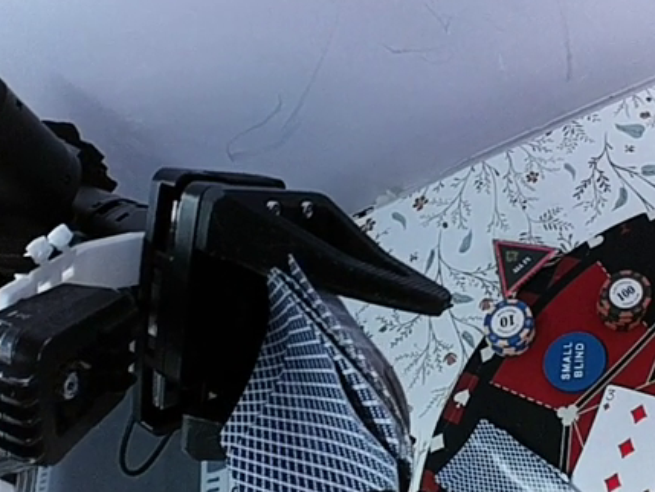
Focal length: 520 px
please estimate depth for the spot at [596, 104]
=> Roughly 542 mm from the viewpoint.
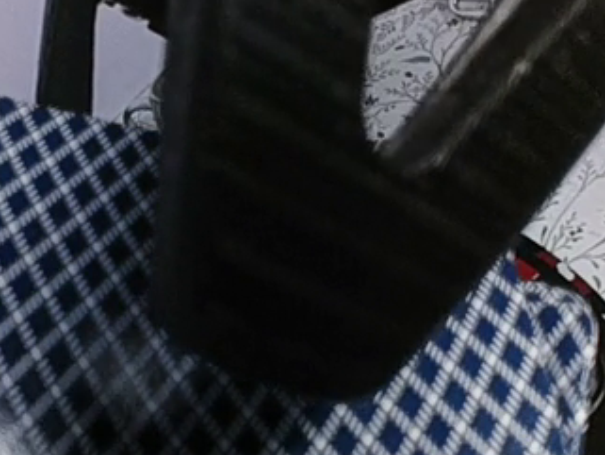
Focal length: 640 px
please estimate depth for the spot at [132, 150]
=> Roughly 64 mm from the viewpoint.
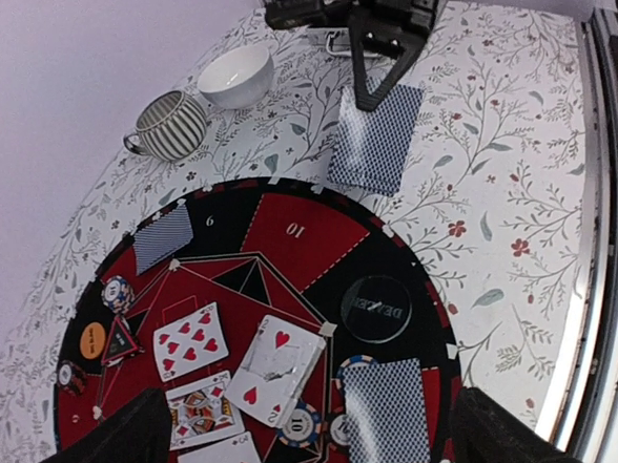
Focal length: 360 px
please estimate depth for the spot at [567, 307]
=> Roughly 243 mm from the viewpoint.
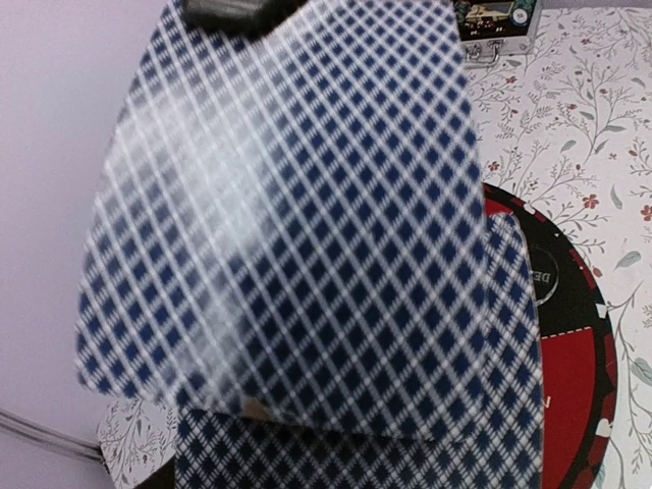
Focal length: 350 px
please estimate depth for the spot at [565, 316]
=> Roughly 232 mm from the viewpoint.
